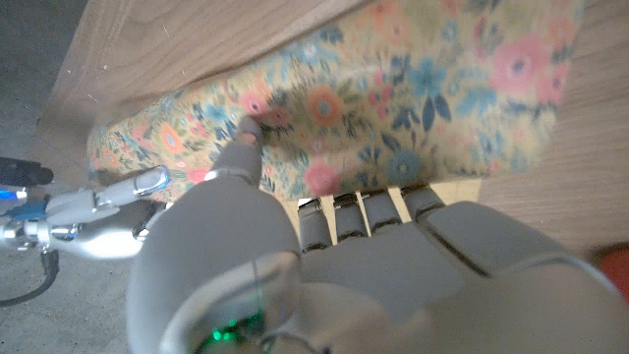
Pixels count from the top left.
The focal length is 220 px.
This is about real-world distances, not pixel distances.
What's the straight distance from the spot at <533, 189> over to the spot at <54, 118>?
approx. 60.5 cm
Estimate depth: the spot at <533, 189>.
approx. 18.9 cm
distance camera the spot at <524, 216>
approx. 20.9 cm
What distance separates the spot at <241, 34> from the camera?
approx. 17.3 cm
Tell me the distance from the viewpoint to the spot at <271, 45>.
approx. 17.1 cm
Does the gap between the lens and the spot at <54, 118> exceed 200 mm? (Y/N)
Y
